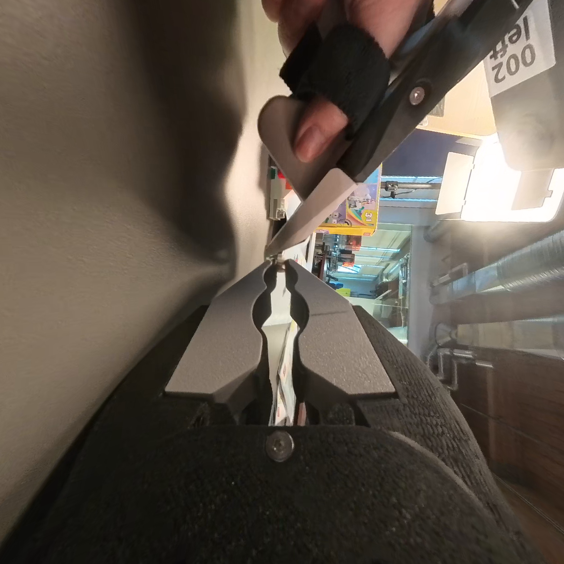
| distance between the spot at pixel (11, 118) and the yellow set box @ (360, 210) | 0.56 metres |
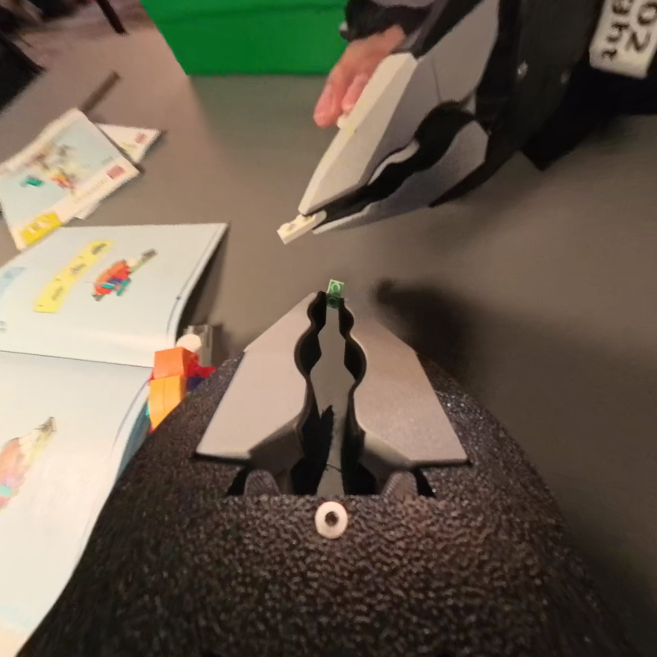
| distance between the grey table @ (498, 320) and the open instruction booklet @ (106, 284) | 0.26 metres |
